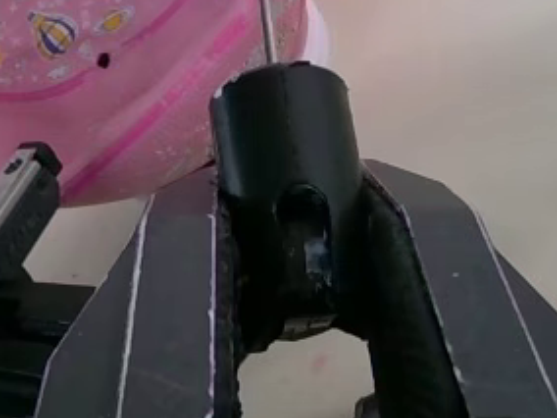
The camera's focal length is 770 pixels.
the point at (157, 224) z-depth: 0.08 m
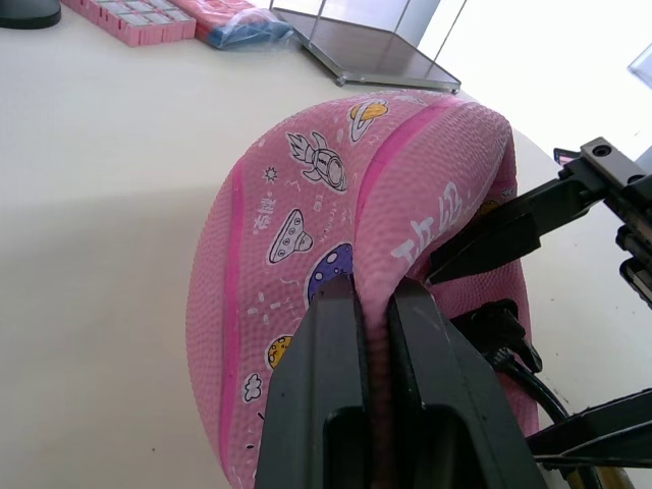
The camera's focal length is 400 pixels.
the pink cap at (337, 245) z-depth: 0.11 m
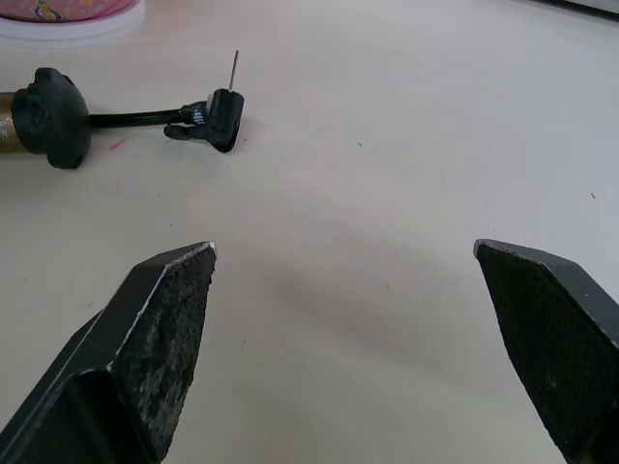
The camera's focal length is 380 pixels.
the point at (597, 198) z-depth: 0.20 m
